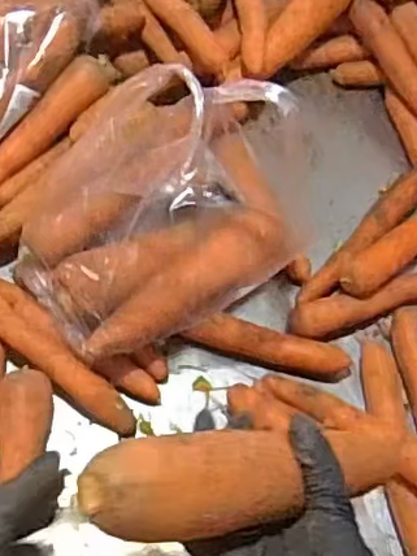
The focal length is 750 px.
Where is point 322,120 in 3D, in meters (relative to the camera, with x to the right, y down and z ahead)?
(0.128, -0.180, 0.874)

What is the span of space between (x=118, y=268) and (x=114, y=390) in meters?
0.126

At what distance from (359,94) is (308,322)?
322 mm

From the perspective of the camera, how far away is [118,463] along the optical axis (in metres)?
0.320

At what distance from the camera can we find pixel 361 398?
72.2cm

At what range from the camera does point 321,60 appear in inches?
34.43

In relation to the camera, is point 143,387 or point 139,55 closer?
point 143,387

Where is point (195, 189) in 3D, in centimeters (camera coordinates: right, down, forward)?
(-1.1, -6.9, 58.2)

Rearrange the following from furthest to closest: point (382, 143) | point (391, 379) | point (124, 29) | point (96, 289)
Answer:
point (382, 143) > point (124, 29) > point (391, 379) > point (96, 289)

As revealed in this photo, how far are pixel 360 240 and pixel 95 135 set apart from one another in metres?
0.294

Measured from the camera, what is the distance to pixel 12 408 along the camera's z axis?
2.045 feet

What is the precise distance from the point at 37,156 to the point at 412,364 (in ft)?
1.375

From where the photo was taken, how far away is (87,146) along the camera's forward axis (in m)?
0.629

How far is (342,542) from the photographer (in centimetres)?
36.4

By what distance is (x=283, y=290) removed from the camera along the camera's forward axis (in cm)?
75.7

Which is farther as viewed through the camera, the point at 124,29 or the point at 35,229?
the point at 124,29

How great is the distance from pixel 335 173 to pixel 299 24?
168 millimetres

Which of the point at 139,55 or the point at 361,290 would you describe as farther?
the point at 139,55

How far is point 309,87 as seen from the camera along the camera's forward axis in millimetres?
886

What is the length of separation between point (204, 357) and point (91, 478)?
404mm

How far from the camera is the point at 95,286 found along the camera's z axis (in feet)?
2.040

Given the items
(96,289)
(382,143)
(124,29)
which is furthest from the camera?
(382,143)

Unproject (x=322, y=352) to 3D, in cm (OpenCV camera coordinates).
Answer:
(10.1, 6.7, 69.0)
